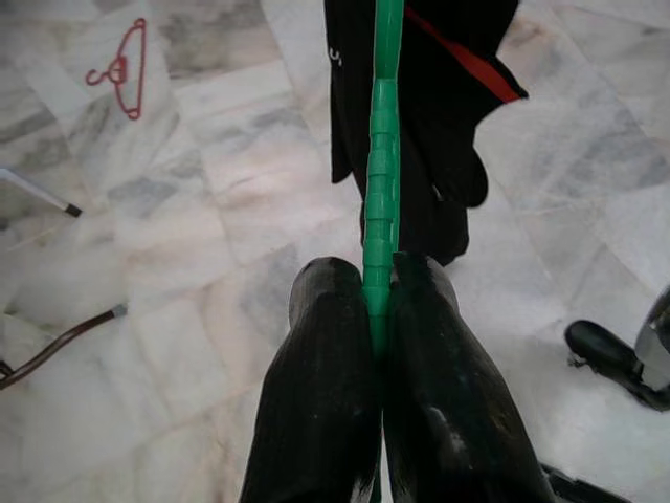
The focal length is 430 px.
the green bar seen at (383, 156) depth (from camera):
0.097 m
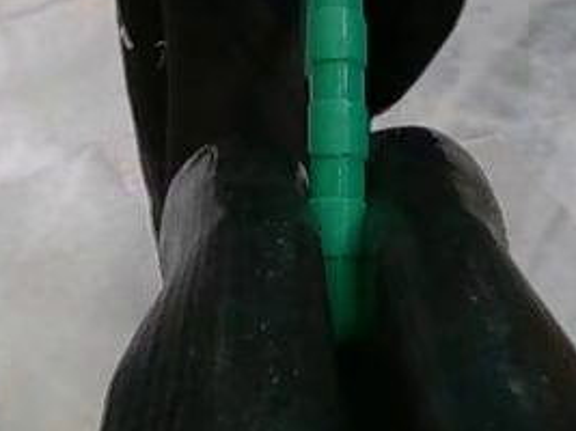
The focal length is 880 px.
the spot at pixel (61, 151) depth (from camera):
0.890 m
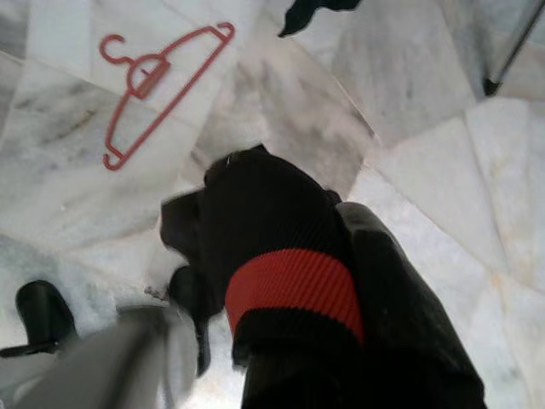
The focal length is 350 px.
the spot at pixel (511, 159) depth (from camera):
0.722 m
